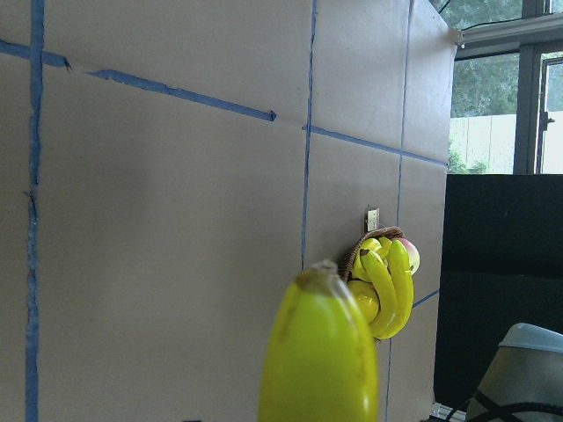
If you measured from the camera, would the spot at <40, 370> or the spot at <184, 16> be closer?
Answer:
The spot at <40, 370>.
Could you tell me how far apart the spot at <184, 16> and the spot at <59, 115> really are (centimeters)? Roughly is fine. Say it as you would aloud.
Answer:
Eighteen centimetres.
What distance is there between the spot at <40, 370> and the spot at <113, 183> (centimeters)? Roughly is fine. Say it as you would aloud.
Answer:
Seventeen centimetres.
